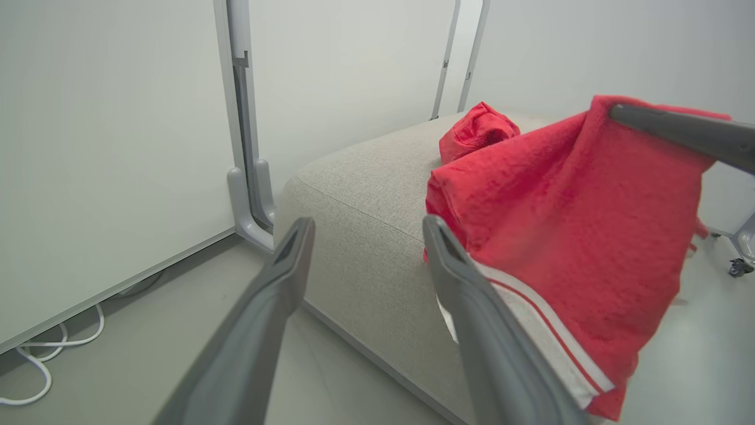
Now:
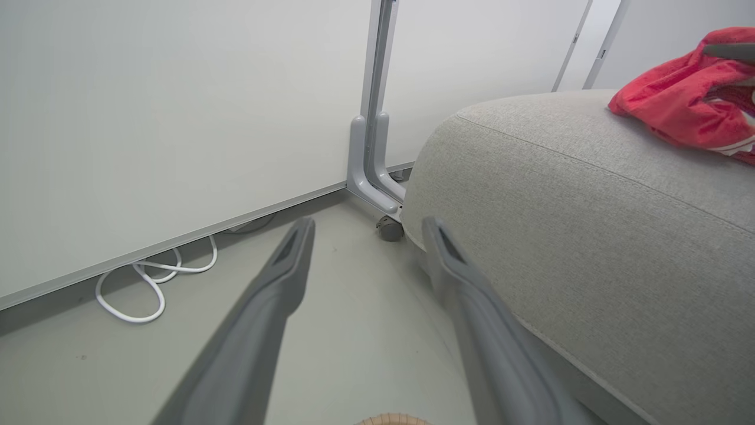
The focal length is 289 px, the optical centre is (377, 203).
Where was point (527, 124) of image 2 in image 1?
[339, 184]
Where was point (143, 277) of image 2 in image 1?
[27, 358]
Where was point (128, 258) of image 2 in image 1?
[14, 342]
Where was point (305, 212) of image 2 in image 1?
[195, 263]
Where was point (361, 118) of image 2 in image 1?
[236, 170]
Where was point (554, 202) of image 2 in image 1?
[354, 249]
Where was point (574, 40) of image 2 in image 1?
[445, 65]
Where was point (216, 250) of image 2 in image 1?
[103, 318]
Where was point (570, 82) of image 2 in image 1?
[447, 103]
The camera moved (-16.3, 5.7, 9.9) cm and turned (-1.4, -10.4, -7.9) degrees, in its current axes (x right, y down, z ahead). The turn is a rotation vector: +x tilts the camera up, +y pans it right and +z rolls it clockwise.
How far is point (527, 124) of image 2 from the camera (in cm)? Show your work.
Match in image 1: (339, 184)
Lens distortion: small
Without the rotation = (339, 184) rotated by (1.4, 10.4, 7.9) degrees = (395, 176)
Disparity in x = 395 - 527 = -132 px
Pixels from centre = 395 - 377 = 18 px
Depth = (focal length * move right - pixels from centre * move ahead) / disparity = (289 * (-16.3) - 18 * 9.9) / (-132) = (-4710.7 - 178.2) / (-132) = -4888.9 / (-132) = 37.0 cm
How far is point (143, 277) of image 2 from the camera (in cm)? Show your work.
Match in image 1: (27, 358)
Lens distortion: too large to triangulate
Depth ≈ 50.9 cm
